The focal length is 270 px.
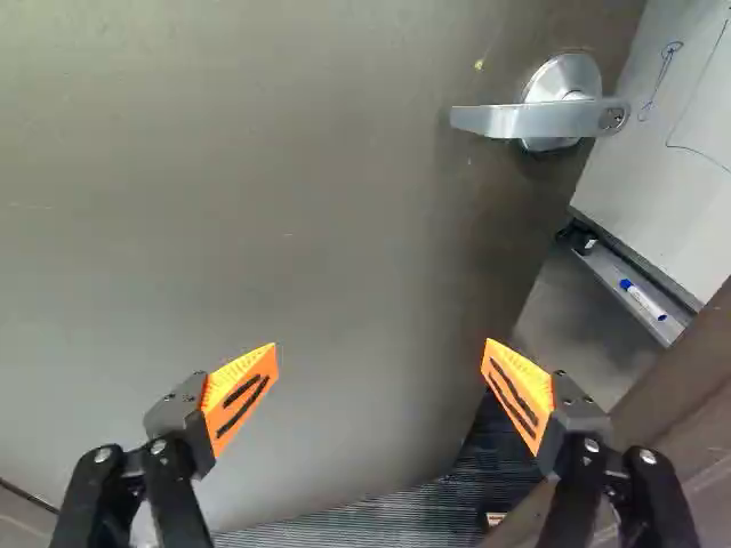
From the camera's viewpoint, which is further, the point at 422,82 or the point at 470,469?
the point at 470,469

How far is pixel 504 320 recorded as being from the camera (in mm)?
468

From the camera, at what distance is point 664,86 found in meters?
0.54

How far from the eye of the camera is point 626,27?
247 millimetres

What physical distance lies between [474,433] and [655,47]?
1.18 m

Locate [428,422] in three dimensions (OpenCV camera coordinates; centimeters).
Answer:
(12.6, 32.2, 63.5)

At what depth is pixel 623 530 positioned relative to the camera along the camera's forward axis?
0.309ft

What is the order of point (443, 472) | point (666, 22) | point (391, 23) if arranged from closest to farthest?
point (391, 23) → point (666, 22) → point (443, 472)

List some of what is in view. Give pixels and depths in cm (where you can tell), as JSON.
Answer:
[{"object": "blue-capped marker", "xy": [643, 298], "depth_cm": 54.4}, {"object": "tray", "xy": [623, 285], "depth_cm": 59.3}, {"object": "whiteboard", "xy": [691, 148]}, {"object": "silver lever handle", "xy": [513, 119], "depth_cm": 21.2}]

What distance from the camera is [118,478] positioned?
0.09 m

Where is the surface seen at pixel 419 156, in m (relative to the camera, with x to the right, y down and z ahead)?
(0.046, -0.132, 0.277)

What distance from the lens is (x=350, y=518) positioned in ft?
2.62

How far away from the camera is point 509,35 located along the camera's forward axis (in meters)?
0.23

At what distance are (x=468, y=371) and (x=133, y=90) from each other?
0.60 metres

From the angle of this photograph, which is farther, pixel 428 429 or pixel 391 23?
pixel 428 429

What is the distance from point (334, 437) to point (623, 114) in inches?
25.42

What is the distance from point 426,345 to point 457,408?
10.66 inches

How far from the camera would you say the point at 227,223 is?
270mm
